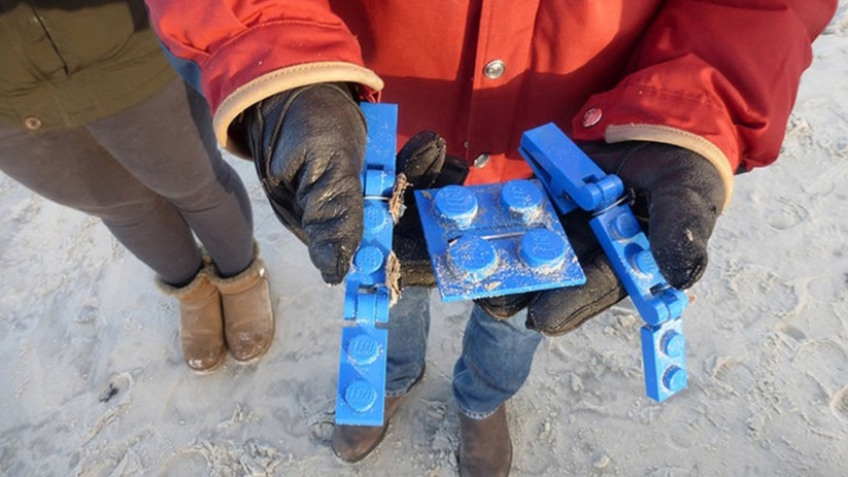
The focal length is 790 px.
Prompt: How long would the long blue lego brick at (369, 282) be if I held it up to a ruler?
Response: Taking its longest dimension, the long blue lego brick at (369, 282) measures about 28.9 cm.

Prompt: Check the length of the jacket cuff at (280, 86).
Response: End to end, the jacket cuff at (280, 86) spans about 14.2 cm.

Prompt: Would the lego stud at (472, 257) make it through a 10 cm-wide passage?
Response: Yes.

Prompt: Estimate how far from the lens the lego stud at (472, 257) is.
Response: The scene depth at the lego stud at (472, 257) is 71.5 cm.

